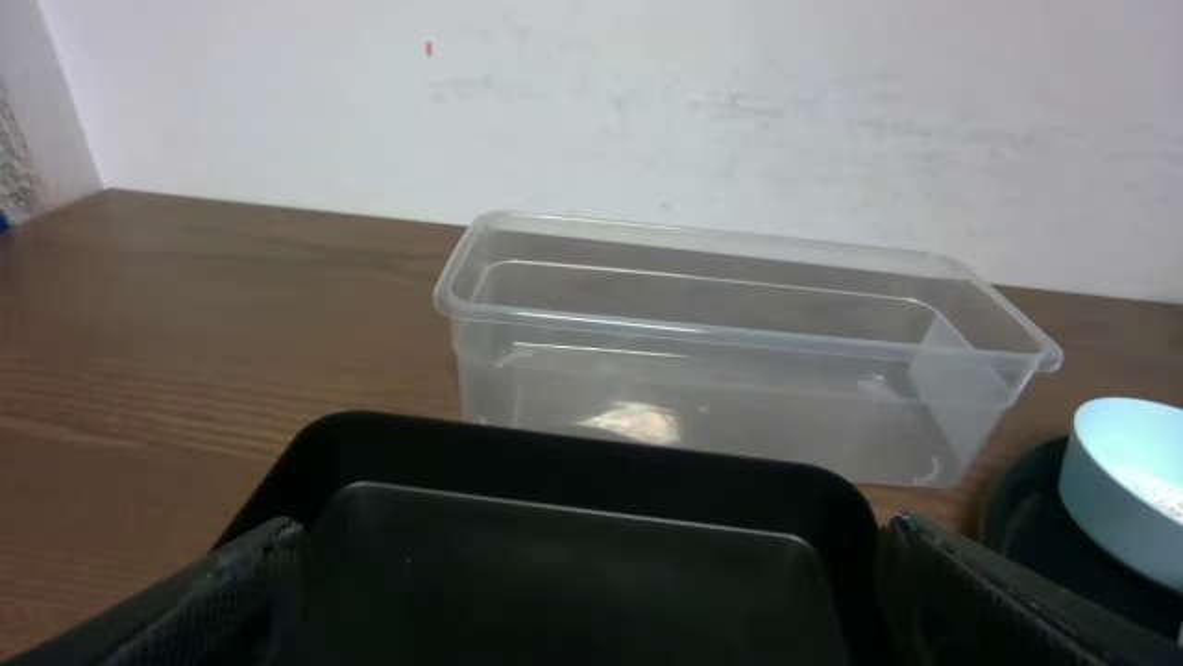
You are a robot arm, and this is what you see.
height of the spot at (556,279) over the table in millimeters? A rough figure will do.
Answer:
58 mm
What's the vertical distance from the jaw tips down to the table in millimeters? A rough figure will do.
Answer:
164 mm
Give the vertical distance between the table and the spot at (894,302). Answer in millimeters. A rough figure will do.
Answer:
64 mm
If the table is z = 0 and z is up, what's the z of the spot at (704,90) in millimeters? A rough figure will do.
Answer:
154 mm
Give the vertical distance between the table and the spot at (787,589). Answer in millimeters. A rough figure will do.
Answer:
0 mm
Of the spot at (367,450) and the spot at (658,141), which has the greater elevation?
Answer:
The spot at (658,141)
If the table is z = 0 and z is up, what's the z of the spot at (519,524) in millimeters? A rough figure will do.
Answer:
0 mm
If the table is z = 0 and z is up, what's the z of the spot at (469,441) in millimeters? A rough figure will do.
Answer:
36 mm
